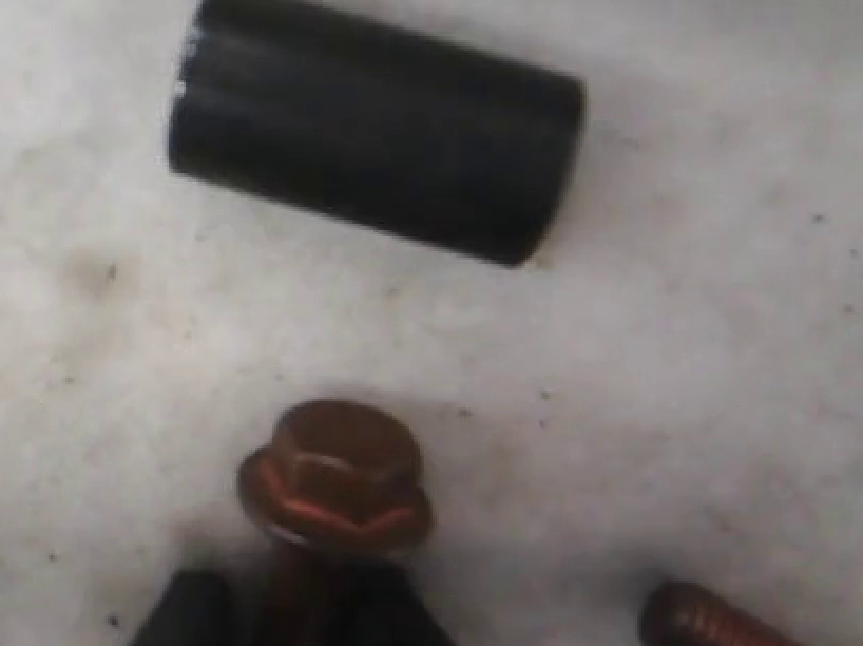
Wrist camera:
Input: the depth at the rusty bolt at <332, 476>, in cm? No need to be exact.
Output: approx. 10 centimeters
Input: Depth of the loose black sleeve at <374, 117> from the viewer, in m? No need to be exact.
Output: approx. 0.09 meters
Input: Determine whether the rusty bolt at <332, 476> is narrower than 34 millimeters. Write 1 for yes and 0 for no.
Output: 1
